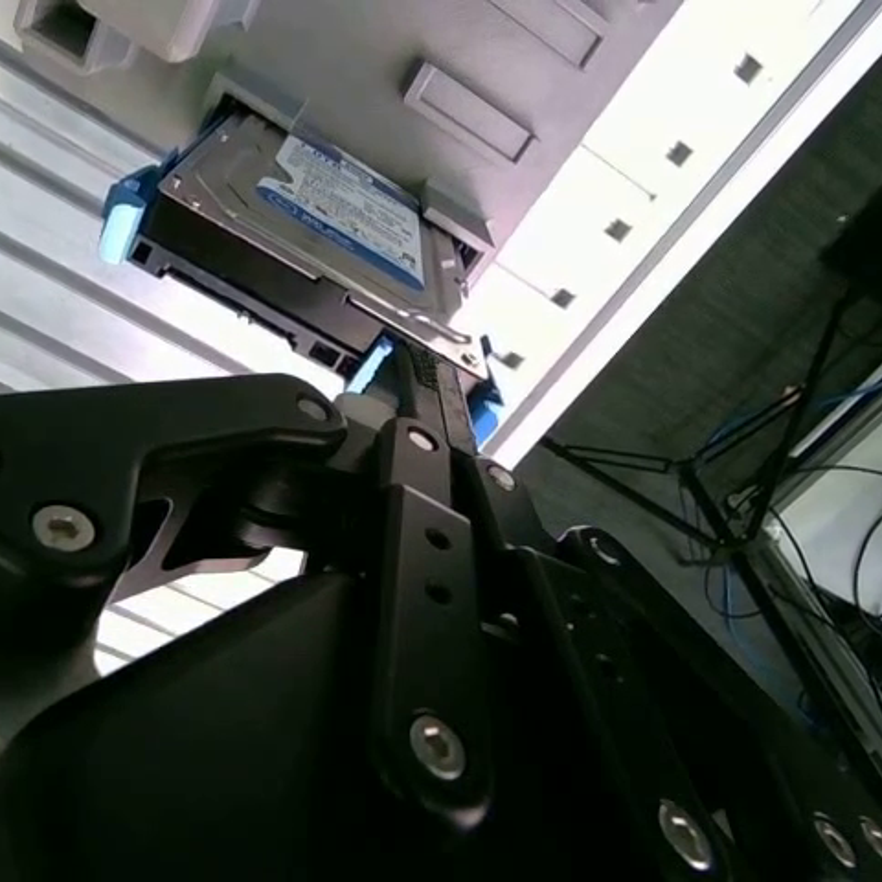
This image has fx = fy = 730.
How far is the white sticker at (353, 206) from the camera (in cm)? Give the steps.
Actual span ≈ 5.8 cm
Edge pixels: (277, 160), (422, 248)
Span in pixels = √((422 - 277)² + (248 - 160)²) = 170 px
Distance from the camera = focal length · actual span / span in pixels = 730 · 5.8 / 170 = 24.9 cm
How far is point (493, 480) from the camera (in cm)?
12.0
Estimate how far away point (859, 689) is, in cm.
100.6
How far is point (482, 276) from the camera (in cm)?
34.4
